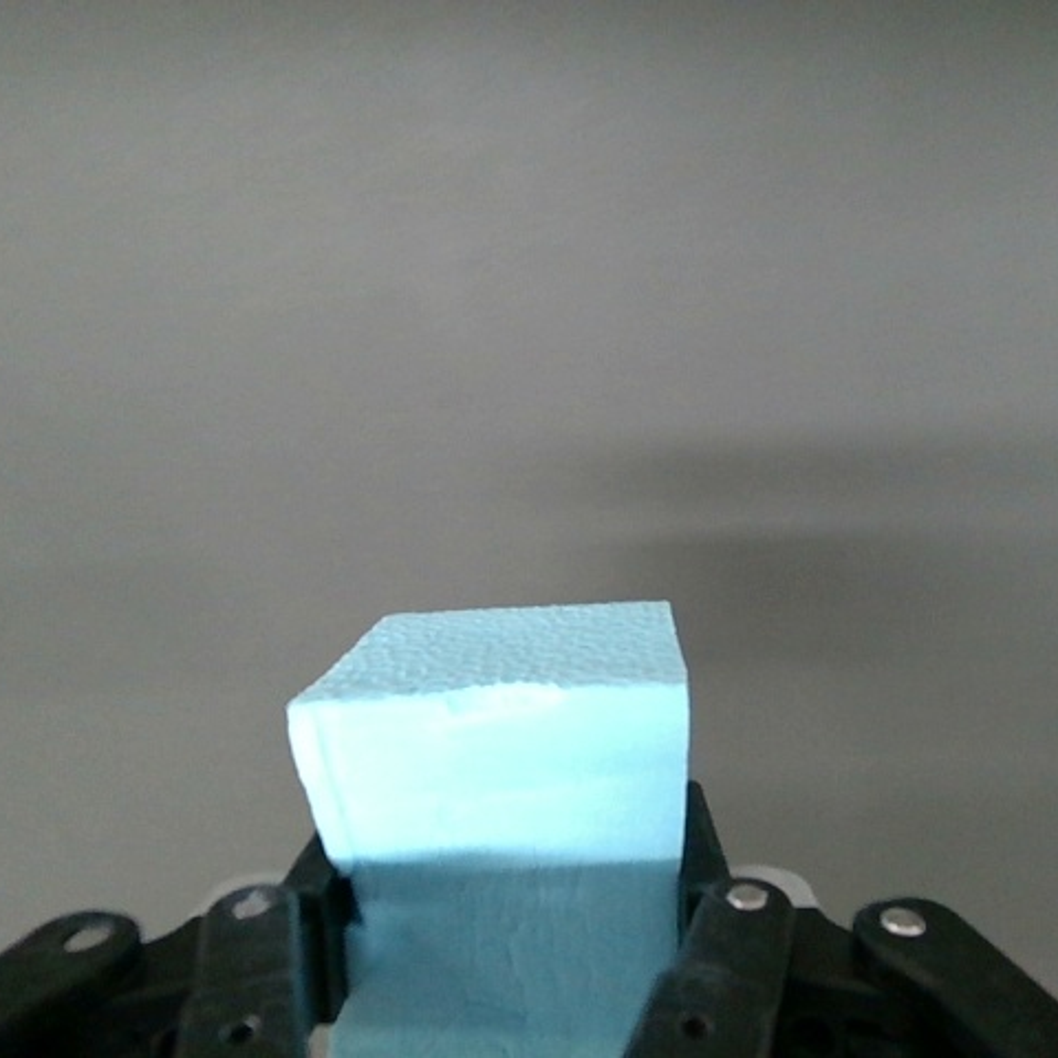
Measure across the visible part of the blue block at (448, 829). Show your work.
True span ≈ 5.6 cm
Edge pixels: (318, 829), (682, 829)
Apparent span = 682 − 318 = 364 px
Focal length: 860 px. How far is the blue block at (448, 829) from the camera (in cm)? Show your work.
Depth = focal length × true span ÷ apparent span = 860 × 5.6 ÷ 364 = 13.2 cm
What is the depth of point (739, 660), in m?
0.474
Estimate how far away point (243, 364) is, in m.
0.435
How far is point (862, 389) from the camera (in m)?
0.431
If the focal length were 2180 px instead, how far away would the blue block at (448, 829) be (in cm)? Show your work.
Depth = focal length × true span ÷ apparent span = 2180 × 5.6 ÷ 364 = 33.5 cm
